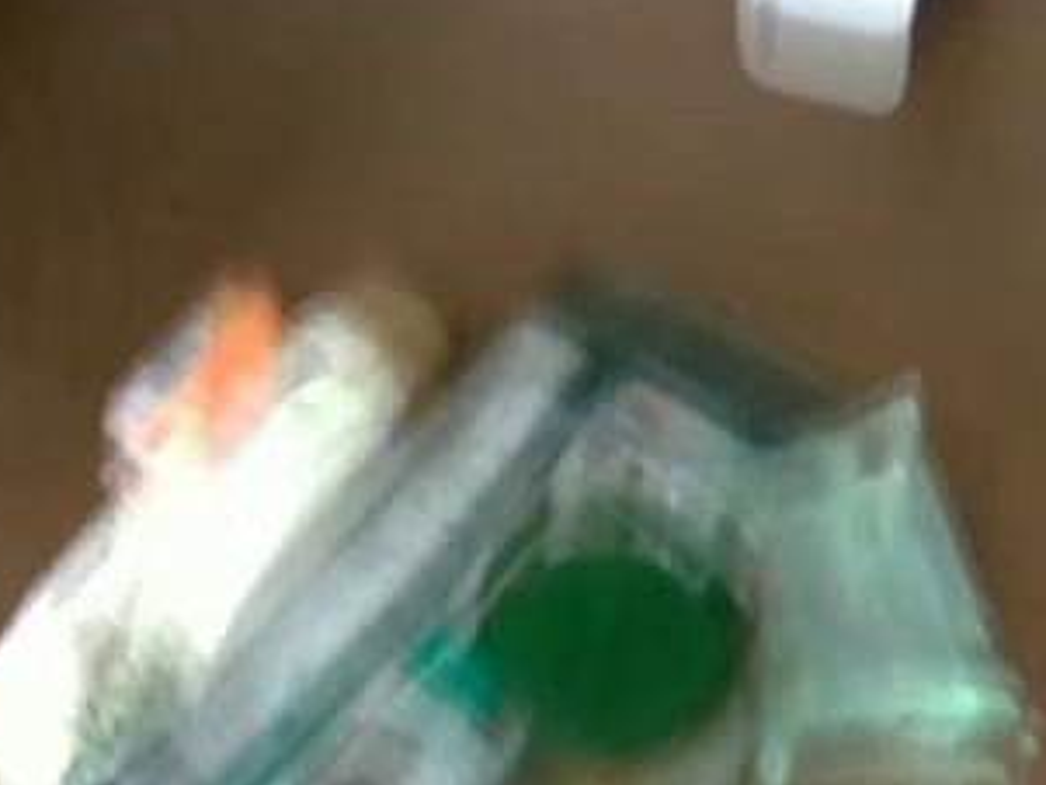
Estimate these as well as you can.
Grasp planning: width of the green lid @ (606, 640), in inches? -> Around 2.5in
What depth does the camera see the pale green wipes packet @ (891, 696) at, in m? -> Around 0.299m
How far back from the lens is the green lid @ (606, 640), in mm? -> Around 278mm
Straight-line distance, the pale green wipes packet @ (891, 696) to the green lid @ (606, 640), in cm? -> Around 8.0cm
